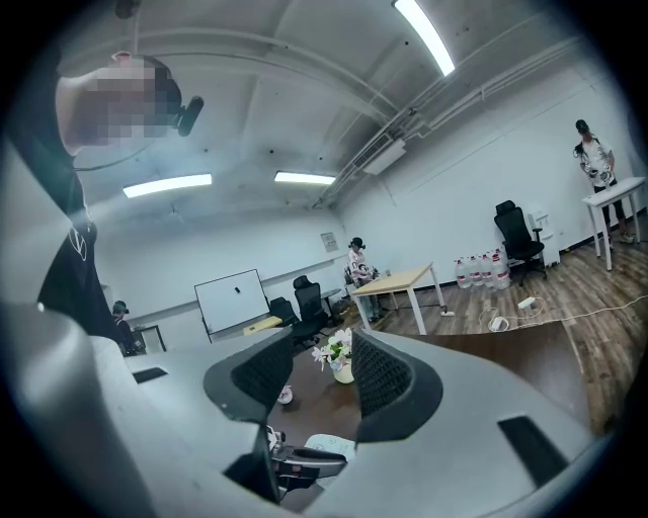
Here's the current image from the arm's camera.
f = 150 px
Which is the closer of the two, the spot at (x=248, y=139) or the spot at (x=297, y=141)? The spot at (x=248, y=139).
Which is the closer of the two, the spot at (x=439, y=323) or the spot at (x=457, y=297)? The spot at (x=439, y=323).
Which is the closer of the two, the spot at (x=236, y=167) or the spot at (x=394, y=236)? The spot at (x=236, y=167).
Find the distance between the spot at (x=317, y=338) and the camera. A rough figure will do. 8 feet.
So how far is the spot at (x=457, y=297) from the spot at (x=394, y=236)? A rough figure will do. 6 feet.
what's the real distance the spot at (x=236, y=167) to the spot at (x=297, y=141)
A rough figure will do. 4 feet.
